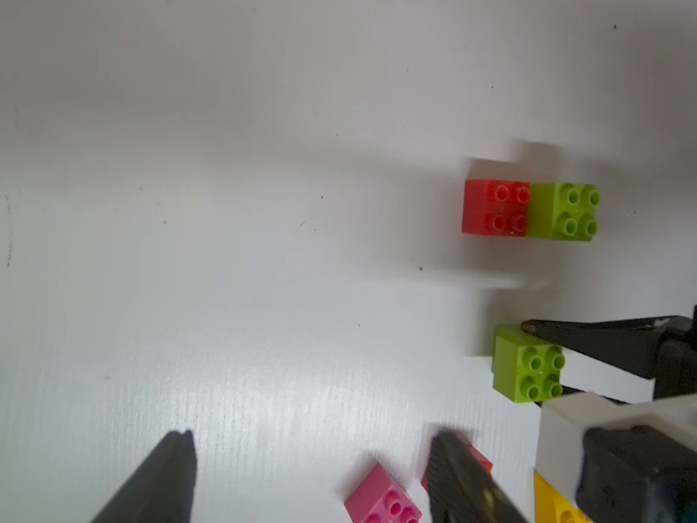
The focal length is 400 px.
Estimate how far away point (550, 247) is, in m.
0.278
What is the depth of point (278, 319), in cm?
22.4
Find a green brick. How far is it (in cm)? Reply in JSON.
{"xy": [529, 360], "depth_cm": 23.9}
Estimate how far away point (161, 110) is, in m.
0.199
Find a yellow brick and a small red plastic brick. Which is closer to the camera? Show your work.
Yellow brick: pixel (560, 521), depth ≈ 27.4 cm
Small red plastic brick: pixel (497, 200), depth ≈ 23.8 cm
Compare the depths: 23.8 < 27.4
Closer: small red plastic brick
